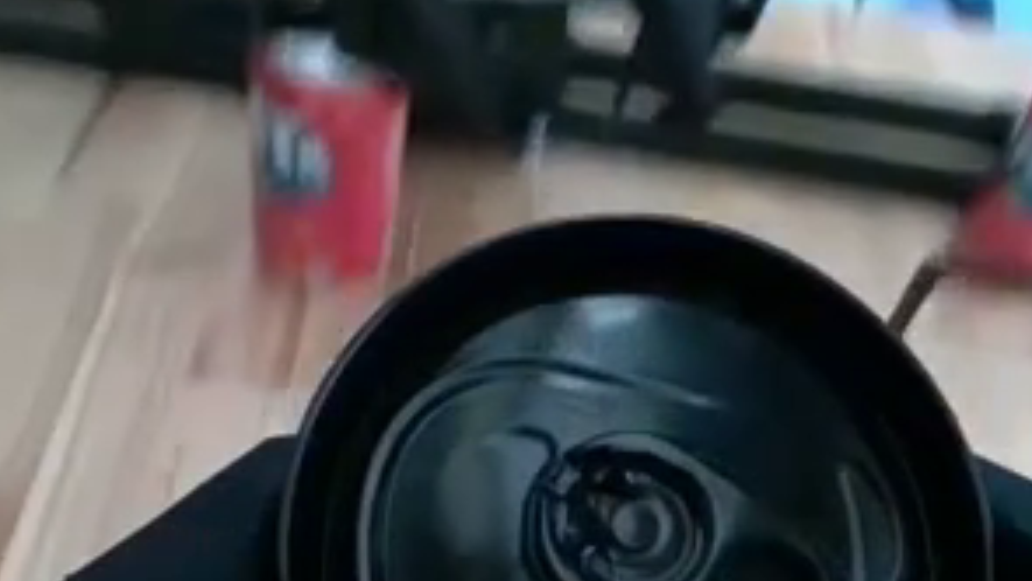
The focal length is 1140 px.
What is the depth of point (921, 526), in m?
0.086
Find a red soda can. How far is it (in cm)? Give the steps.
Pixel: (327, 99)
Edge pixels: (257, 155), (400, 155)
Apparent span = 400 - 257 = 143 px
True span: about 5.8 cm
Depth = focal length * true span / apparent span = 1140 * 5.8 / 143 = 46.2 cm
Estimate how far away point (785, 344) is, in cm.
9.4
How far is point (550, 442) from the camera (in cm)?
9.0
